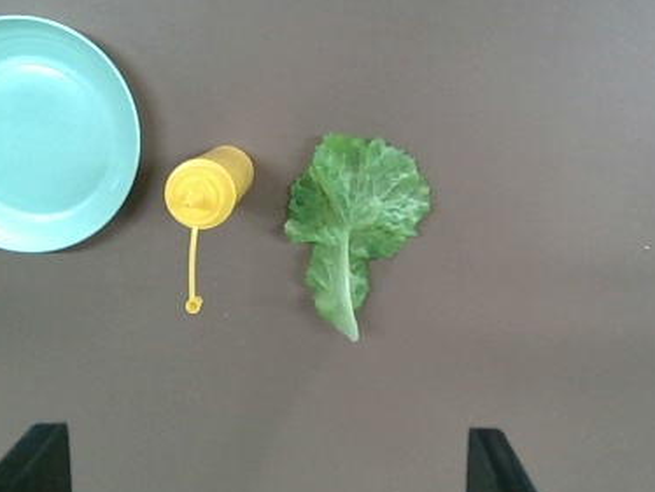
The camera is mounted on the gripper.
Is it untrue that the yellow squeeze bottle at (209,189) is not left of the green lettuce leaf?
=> yes
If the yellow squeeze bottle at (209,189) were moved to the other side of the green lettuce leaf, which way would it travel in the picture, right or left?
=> right
